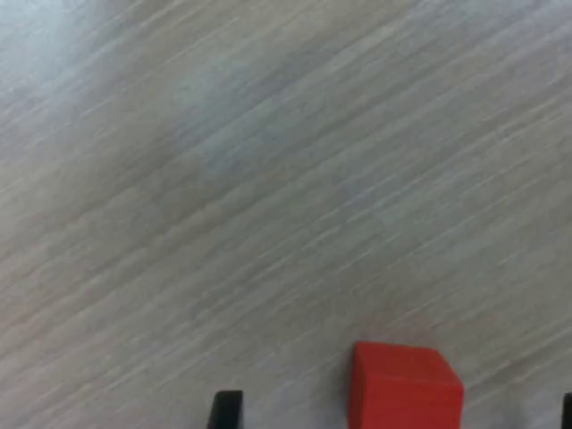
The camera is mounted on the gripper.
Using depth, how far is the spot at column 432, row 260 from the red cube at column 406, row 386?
0.040 metres
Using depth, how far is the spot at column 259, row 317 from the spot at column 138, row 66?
0.082 metres
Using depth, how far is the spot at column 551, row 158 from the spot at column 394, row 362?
0.073 metres
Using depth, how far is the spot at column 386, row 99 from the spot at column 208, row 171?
0.055 metres
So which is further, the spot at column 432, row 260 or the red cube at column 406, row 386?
the spot at column 432, row 260
